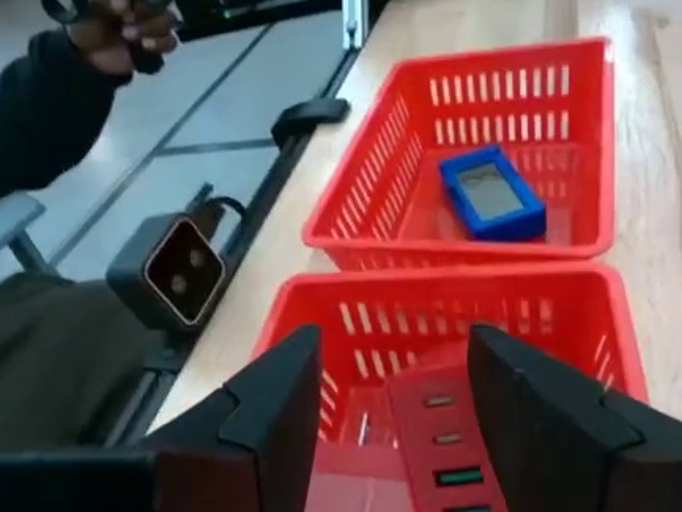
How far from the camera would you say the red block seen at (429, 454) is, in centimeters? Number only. 13.2
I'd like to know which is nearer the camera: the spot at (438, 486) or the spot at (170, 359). spot at (438, 486)
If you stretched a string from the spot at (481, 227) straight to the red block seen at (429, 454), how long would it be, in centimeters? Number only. 13.0
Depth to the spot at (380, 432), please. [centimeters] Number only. 19.7
